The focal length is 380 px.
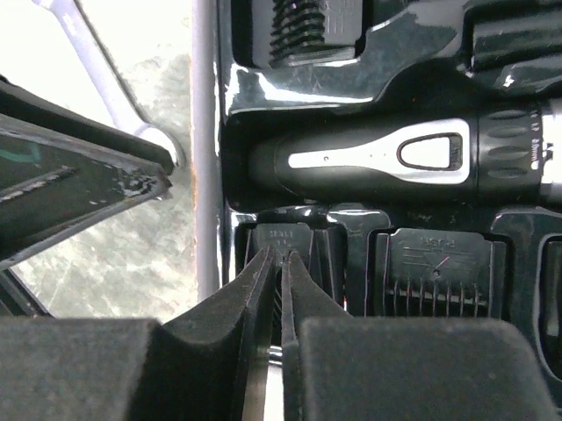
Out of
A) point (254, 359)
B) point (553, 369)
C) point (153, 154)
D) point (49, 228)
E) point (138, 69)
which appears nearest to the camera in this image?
point (254, 359)

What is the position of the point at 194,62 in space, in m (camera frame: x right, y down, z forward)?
(-0.040, -0.069, 0.178)

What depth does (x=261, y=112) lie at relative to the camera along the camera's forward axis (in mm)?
169

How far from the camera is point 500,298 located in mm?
133

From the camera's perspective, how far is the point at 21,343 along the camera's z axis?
0.033 meters

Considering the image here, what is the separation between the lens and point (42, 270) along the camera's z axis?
33.0 cm

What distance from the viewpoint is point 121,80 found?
0.905 ft

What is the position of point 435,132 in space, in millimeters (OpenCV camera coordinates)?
(58, -29, 139)

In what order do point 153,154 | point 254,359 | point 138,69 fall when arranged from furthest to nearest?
point 138,69 > point 153,154 > point 254,359

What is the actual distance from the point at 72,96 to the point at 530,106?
1.005ft

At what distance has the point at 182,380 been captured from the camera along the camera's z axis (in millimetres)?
44

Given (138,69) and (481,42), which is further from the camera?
(138,69)

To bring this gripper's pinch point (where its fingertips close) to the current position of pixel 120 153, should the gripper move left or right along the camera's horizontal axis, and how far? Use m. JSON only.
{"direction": "left", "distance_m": 0.065}

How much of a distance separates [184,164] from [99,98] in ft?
0.307

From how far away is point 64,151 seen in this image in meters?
0.151

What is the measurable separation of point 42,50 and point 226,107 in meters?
0.233

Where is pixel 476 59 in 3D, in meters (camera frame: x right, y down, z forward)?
(0.070, -0.054, 0.133)

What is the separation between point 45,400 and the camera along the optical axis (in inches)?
1.18

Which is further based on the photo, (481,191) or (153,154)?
(153,154)

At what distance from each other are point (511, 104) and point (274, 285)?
0.107 metres

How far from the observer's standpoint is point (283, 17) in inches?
6.54

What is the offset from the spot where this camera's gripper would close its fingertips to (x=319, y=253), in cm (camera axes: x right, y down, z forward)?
(1.7, 0.0, 1.1)

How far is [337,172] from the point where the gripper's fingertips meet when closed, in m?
0.043

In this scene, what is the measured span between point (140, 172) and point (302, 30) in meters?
0.092

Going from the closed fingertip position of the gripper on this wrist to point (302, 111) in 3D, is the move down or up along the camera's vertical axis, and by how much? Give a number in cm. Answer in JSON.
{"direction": "up", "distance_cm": 6.0}

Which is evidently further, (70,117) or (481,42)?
(70,117)
